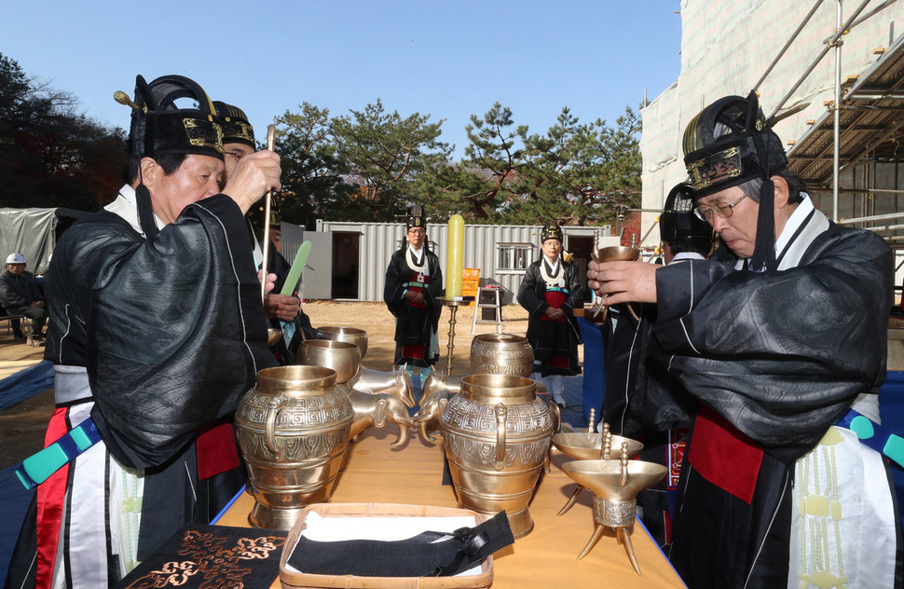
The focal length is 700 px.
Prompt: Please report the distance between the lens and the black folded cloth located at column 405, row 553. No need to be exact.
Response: 1.2 metres

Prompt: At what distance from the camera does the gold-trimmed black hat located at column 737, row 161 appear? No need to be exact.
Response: 1.6 metres

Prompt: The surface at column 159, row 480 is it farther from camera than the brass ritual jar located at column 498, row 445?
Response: yes

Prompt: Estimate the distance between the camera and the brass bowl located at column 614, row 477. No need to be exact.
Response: 1.3 metres

